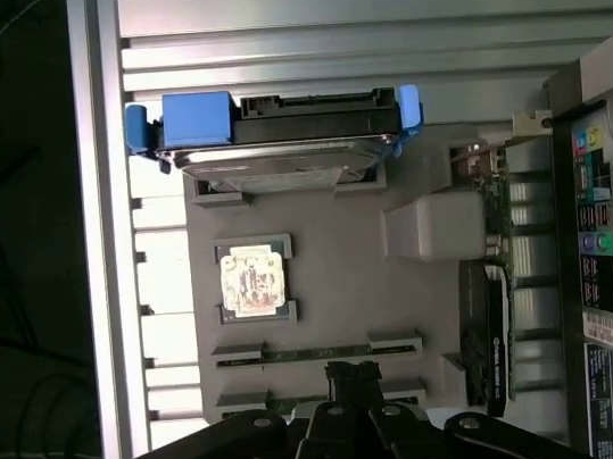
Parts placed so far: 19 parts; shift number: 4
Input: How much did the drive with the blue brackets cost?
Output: Can't tell from the photo.
Input: What is the distance between the camera and the upright hard drive located at (x=279, y=152) (centimetres)?
Output: It's about 18.1 cm away.
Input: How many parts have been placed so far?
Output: 19 parts
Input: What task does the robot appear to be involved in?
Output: It seems to be sorting or assembling computer parts in a grey fixture.
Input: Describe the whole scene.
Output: A grey fixture on a slotted metal surface holds several computer parts, including a drive in blue brackets, a square chip and some circuit boards. A black gripper reaches in from the bottom edge. Part of a computer's motherboard with coloured ports is visible on the right, and the area at far left is dark.
